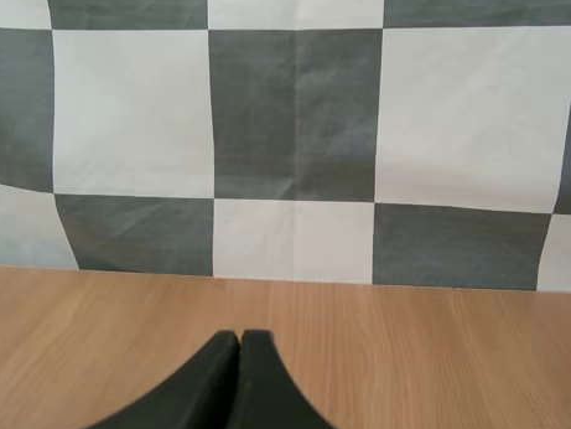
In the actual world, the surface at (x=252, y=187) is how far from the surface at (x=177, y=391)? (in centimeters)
Looks like 39.7 centimeters.
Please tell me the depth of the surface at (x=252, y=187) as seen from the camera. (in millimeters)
About 474 millimeters from the camera.
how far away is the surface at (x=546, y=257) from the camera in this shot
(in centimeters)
44.4 centimeters.
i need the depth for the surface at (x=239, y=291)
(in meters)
0.465 meters.
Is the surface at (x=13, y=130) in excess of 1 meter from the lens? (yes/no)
no
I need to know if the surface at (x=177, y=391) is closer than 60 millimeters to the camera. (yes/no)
no
